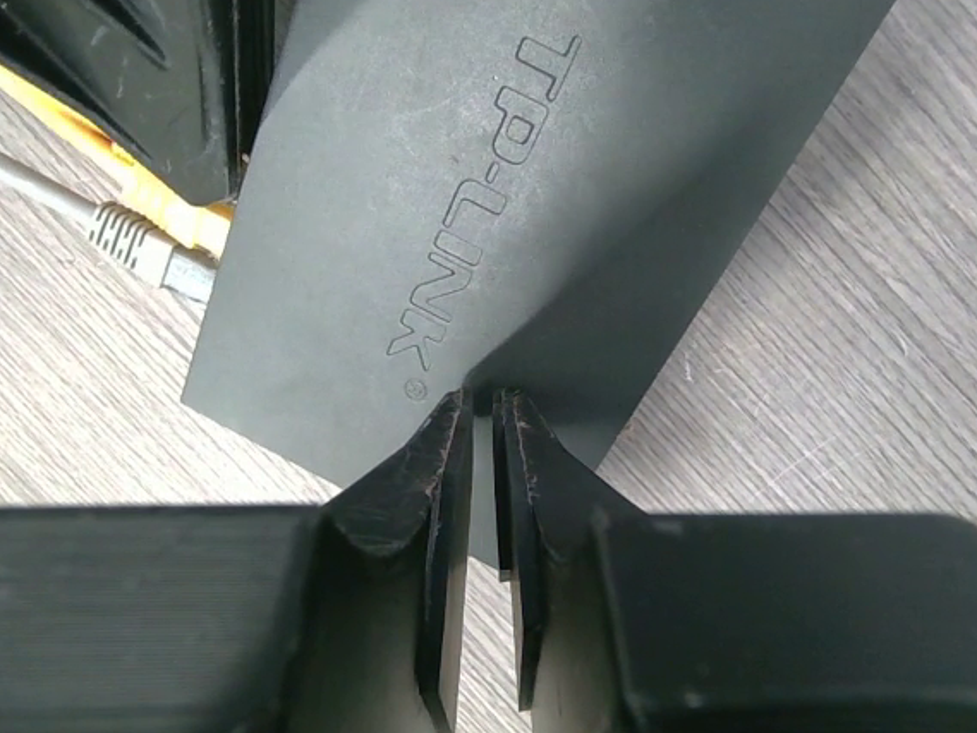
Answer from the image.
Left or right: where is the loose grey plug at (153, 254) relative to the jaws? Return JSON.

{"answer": "left"}

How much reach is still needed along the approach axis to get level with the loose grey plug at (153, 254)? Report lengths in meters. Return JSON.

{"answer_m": 0.031}

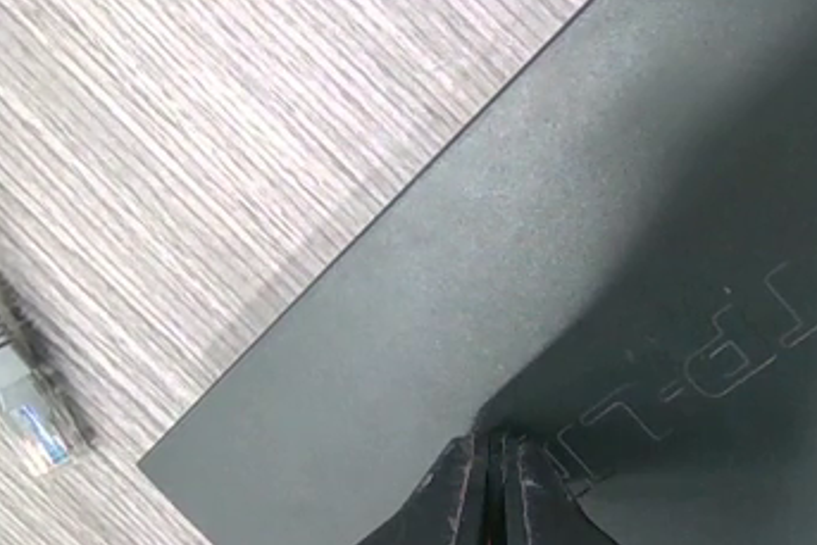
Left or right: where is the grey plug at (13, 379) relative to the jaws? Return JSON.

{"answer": "left"}

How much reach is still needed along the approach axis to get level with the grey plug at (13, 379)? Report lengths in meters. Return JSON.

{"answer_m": 0.044}

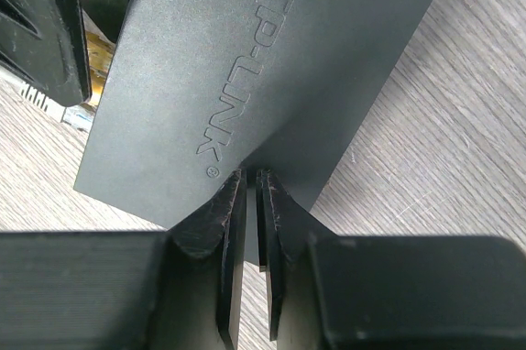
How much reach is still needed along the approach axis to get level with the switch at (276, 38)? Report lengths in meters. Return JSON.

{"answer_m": 0.029}

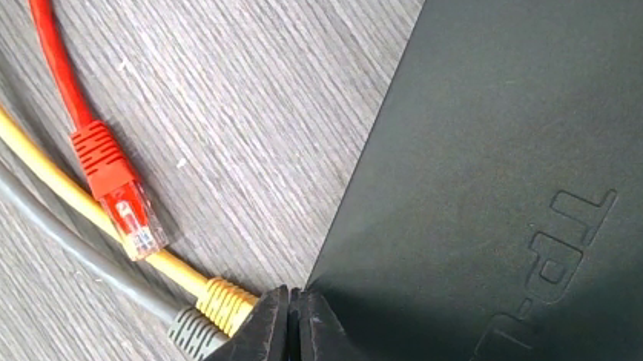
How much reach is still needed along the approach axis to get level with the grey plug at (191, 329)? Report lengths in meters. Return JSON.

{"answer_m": 0.014}

